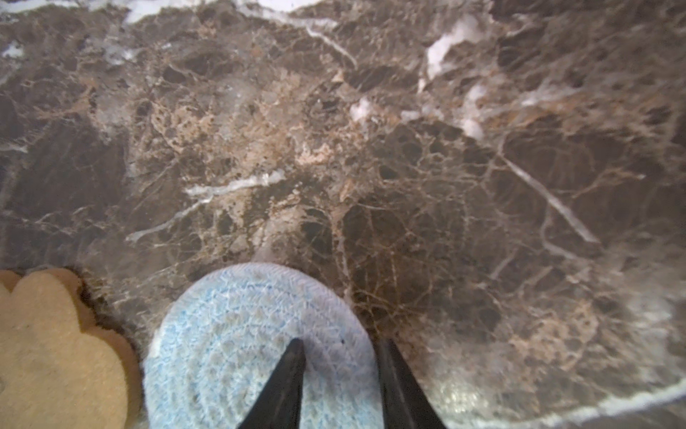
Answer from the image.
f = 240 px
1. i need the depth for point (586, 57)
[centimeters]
8.8 centimeters, roughly.
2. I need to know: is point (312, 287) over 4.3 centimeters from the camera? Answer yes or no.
Yes
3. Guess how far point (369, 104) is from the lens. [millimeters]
Maybe 99 millimeters.
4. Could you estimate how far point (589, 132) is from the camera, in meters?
0.089 meters from the camera.
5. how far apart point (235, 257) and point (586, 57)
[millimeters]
Roughly 156 millimeters.
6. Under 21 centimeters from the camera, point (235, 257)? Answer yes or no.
Yes
